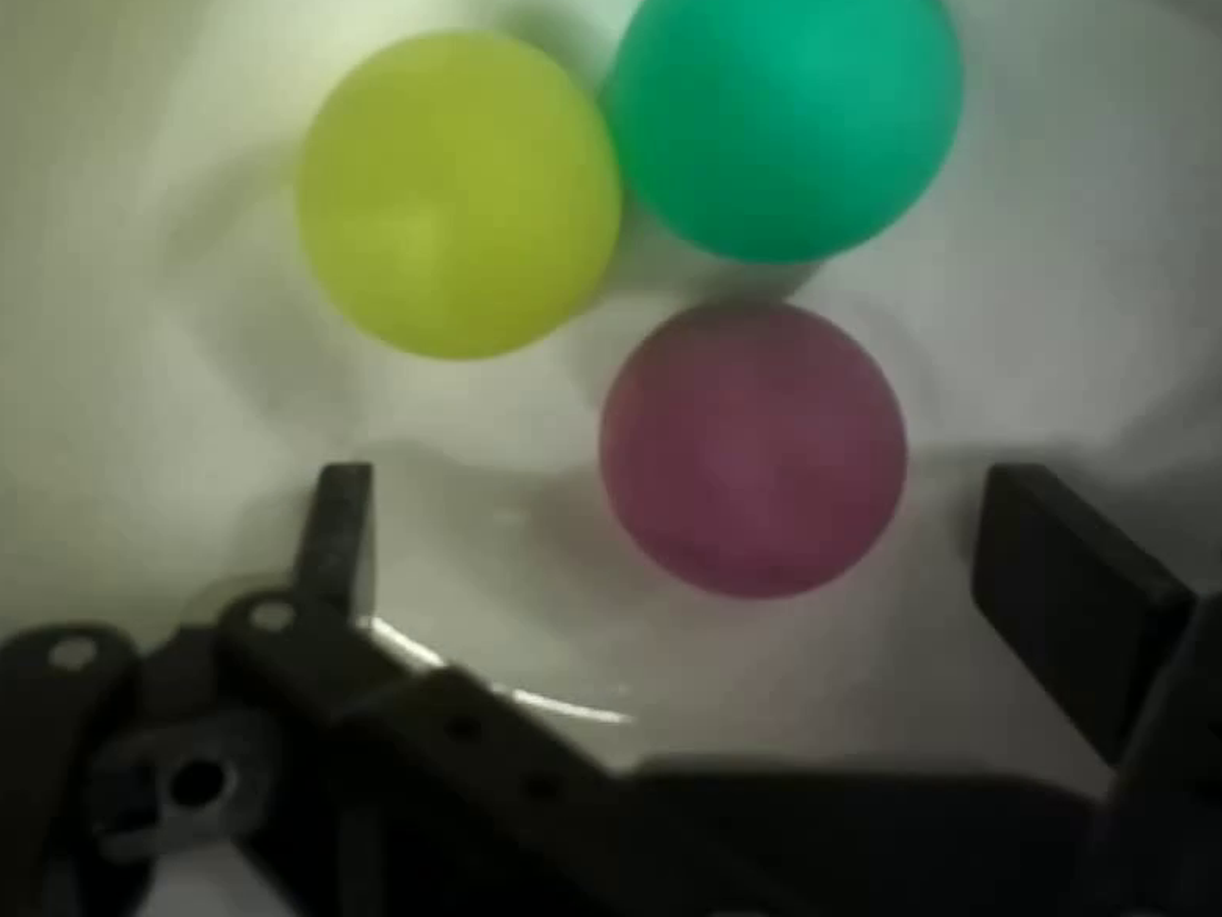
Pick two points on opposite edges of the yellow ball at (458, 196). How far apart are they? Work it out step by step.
Physical span ≈ 3.9 cm
Edge pixels: (426, 35), (490, 355)
Apparent span = √((490 − 426)² + (355 − 35)²) = 326 px
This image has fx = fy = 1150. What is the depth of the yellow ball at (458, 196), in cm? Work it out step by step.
Distance from the camera = focal length × physical span ÷ apparent span = 1150 × 3.9 ÷ 326 = 13.8 cm
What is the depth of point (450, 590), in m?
0.170
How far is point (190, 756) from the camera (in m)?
0.113
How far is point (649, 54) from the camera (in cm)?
12.9
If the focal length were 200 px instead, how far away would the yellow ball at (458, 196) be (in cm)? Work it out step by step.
Distance from the camera = focal length × physical span ÷ apparent span = 200 × 3.9 ÷ 326 = 2.4 cm
